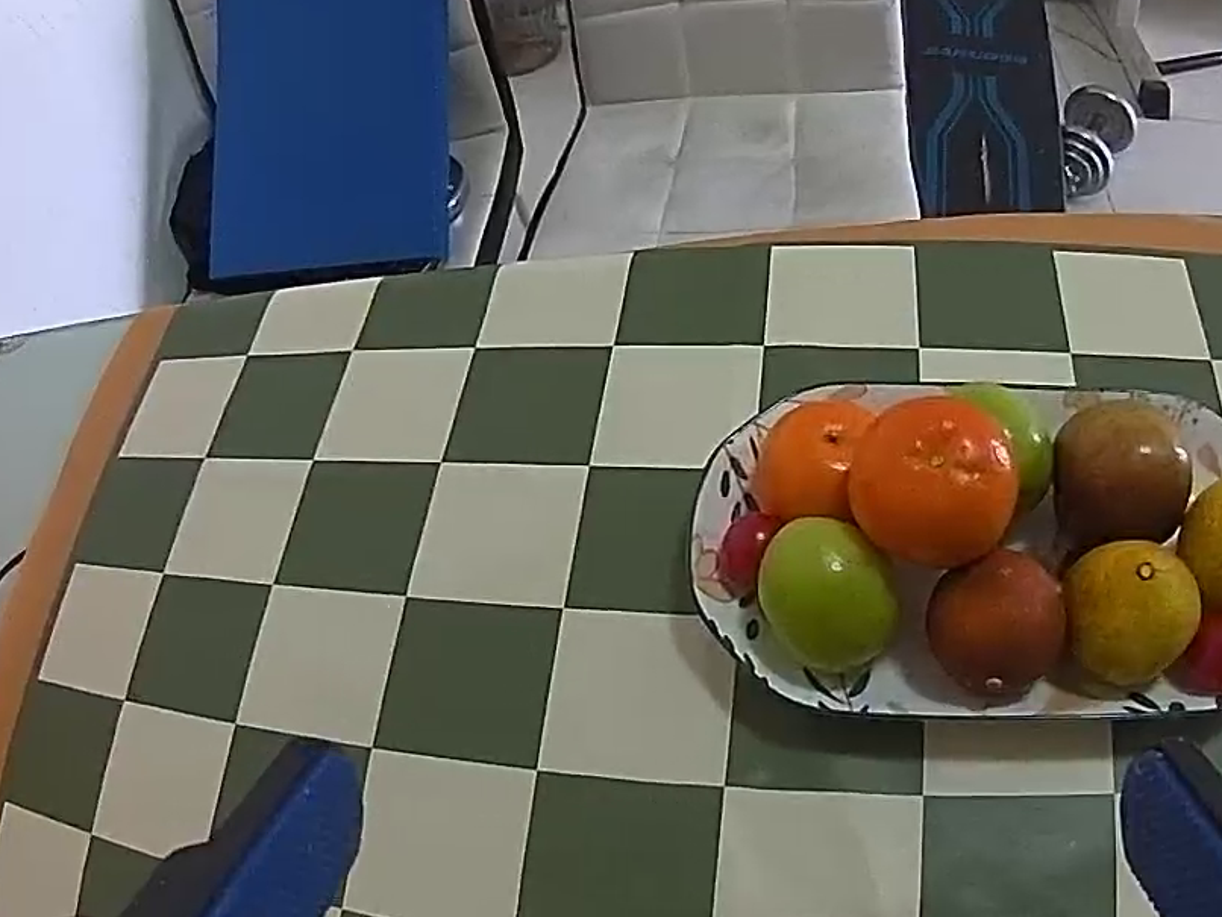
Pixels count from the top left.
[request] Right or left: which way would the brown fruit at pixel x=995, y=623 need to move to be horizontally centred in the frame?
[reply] left
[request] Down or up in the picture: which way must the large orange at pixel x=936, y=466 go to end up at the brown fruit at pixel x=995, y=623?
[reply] down
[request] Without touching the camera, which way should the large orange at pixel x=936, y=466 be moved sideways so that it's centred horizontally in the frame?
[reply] left
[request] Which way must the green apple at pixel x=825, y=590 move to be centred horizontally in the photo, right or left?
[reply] left
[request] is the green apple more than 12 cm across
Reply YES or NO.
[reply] NO
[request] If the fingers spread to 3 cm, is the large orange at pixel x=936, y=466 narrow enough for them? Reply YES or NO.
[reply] NO
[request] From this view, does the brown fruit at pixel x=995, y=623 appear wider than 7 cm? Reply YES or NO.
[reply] NO
